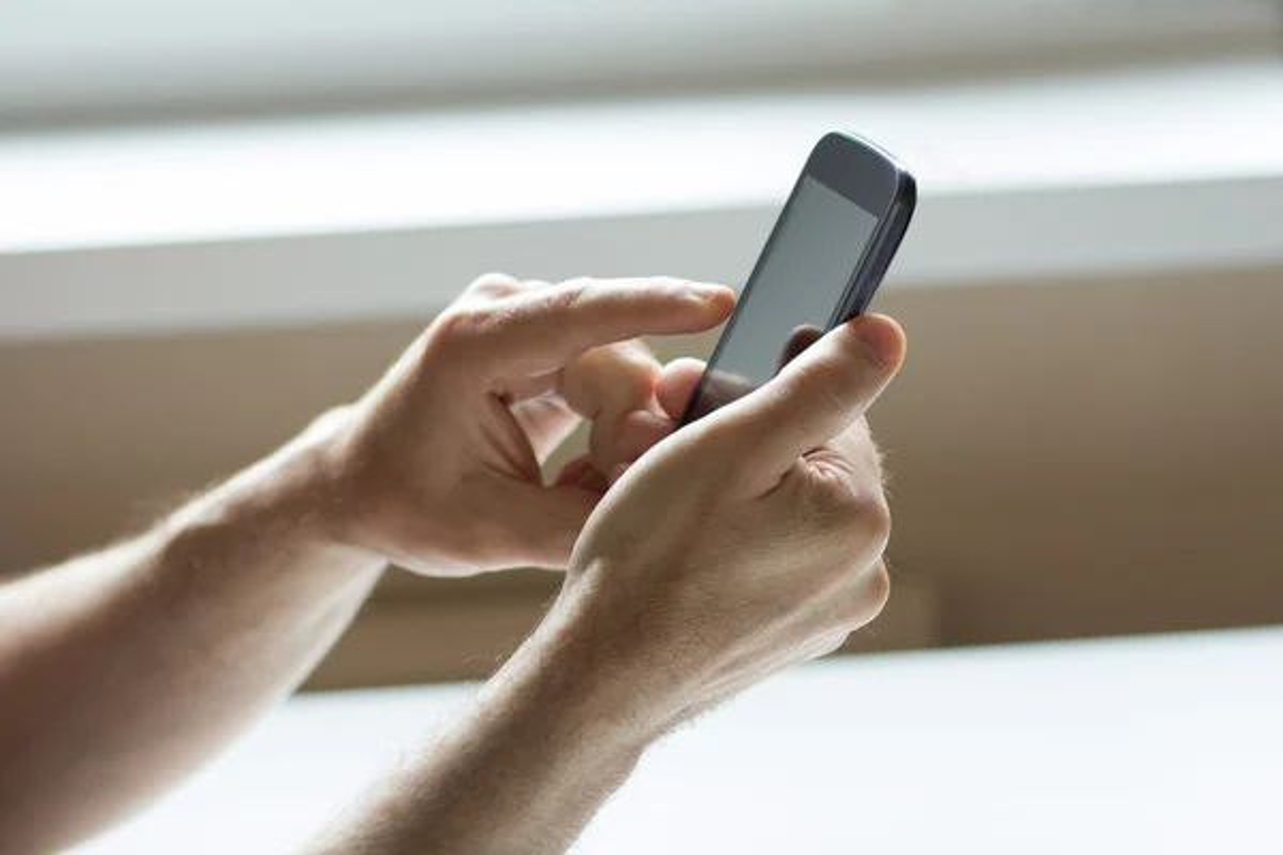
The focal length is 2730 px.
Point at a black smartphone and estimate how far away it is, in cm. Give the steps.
Pixel: (813, 266)
Endpoints: (689, 422), (888, 154)
Size in the image = √((888 - 689)² + (422 - 154)²) = 334 px
Real size ≈ 10.5 cm
Distance = focal length · real size / size in the image = 2730 · 10.5 / 334 = 85.8 cm
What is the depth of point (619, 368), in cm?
95.5
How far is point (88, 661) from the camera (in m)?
1.00
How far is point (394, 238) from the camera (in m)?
1.11
